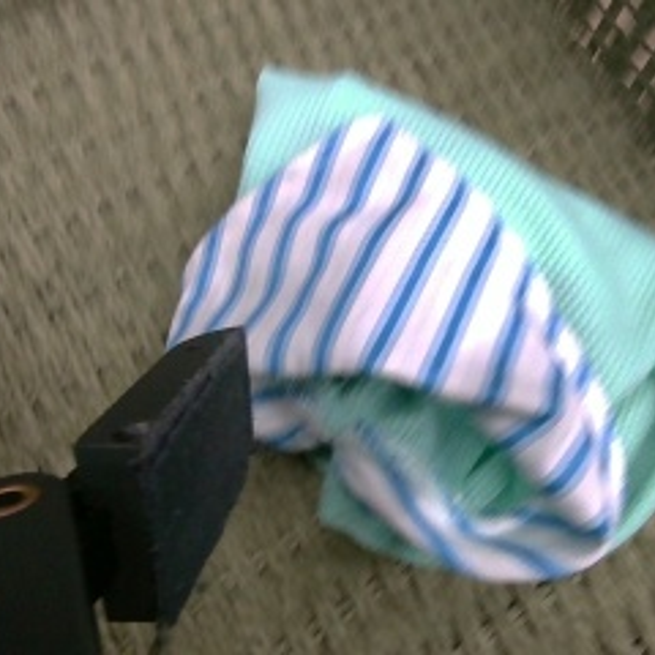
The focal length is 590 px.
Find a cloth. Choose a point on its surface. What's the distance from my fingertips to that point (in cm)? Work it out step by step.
Where the fingertips would meet: pixel (460, 367), depth ≈ 11.4 cm
Cloth: pixel (462, 312), depth ≈ 14.6 cm
Forward = object depth − fingertip depth = 14.6 − 11.4 = 3.2 cm
Right of the fingertips ≈ 0.3 cm
Down from the fingertips ≈ -1.1 cm
Distance = √(forward² + right² + down²) = √(3.2² + 0.3² + (-1.1)²) = 3.4 cm
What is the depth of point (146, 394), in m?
0.074
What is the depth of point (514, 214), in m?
0.176
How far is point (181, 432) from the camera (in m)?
0.072
